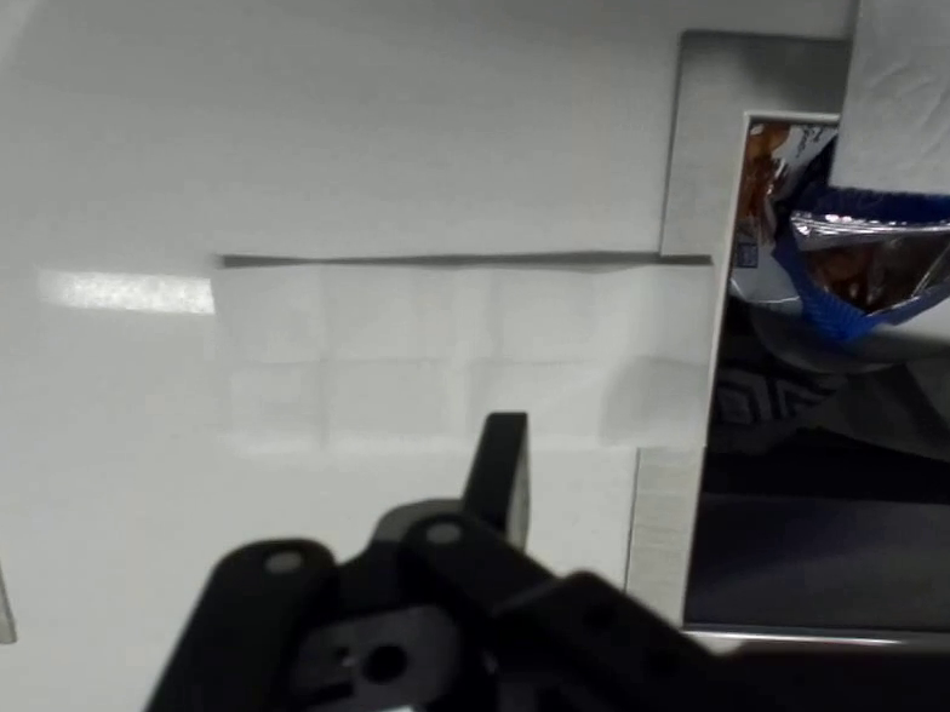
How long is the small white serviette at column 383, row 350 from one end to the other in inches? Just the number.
5.0

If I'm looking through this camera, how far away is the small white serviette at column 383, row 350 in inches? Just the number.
9.2

